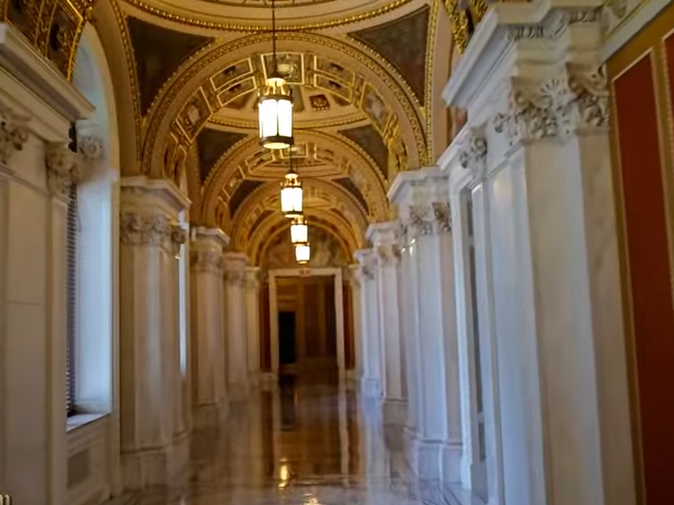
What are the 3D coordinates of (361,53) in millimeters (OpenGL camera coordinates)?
(379, 3138, -12291)

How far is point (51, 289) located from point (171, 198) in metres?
4.95

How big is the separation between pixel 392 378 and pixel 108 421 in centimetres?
879

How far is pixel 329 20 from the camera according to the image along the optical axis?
12032 millimetres

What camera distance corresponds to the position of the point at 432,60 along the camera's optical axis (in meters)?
11.1

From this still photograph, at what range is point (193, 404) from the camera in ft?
56.0

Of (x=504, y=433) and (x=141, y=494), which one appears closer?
(x=504, y=433)

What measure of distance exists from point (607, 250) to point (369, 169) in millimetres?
12964

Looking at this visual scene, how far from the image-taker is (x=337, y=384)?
30014 millimetres

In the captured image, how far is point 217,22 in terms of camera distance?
1175cm

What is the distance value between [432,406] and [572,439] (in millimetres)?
6119

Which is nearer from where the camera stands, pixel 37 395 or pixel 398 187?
pixel 37 395

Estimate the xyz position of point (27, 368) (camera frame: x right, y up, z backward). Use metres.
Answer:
(-2.50, -0.94, -6.23)

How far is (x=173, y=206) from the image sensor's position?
39.3 feet

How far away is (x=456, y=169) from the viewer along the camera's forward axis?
9.09 metres

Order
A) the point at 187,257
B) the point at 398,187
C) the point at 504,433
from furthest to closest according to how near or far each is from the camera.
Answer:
the point at 187,257 > the point at 398,187 > the point at 504,433

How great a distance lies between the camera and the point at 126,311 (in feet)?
35.0

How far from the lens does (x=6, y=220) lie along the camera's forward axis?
227 inches

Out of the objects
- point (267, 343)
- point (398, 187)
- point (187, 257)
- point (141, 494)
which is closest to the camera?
point (141, 494)

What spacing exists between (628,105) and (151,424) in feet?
26.4

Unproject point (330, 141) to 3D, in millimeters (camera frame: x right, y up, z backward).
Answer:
(-155, 2559, -17938)

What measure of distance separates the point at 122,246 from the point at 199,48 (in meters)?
3.35

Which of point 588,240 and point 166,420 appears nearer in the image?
point 588,240
